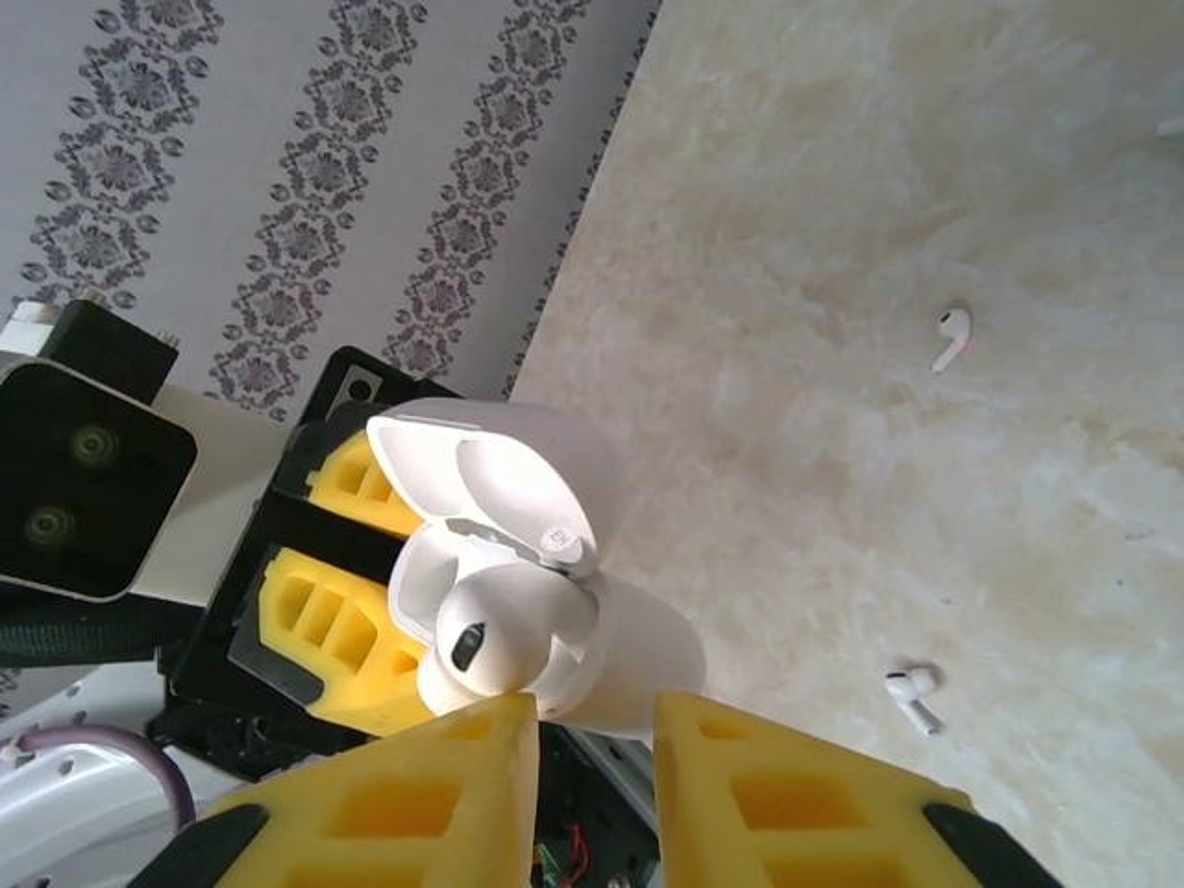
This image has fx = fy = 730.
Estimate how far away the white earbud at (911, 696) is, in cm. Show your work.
Actual span ≈ 2.6 cm
Edge pixels: (910, 671), (914, 726)
Apparent span = √((914 - 910)² + (726 - 671)²) = 55 px
Distance = focal length · actual span / apparent span = 730 · 2.6 / 55 = 34.5 cm
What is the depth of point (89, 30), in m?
0.487
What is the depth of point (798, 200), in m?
0.475
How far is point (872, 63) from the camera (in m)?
0.452
